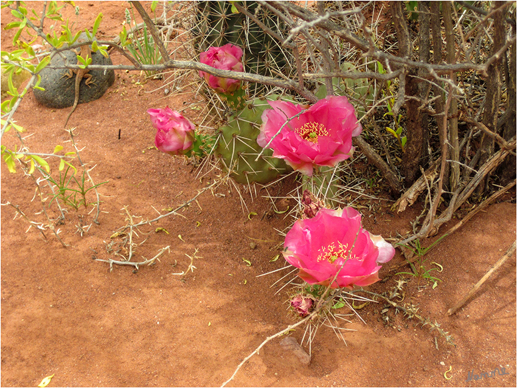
What is the longest dimension of the small pebble? [millimeters] That's around 27 mm.
What's the camera's distance to the dark round rock? [millimeters] It's 874 mm away.
Would you mind estimating how wide the pink blossom on cactus near column 336, row 250 is? [millimeters] Just about 74 mm.
How far from the dark round rock near column 67, row 85 is the small pebble near column 295, row 349? [millimeters] 508 mm
I'm about to grab the green sprout near column 421, row 262. How wide is it? [millimeters] Somewhere near 43 mm.
what length is the dark round rock
[millimeters] About 105 mm.
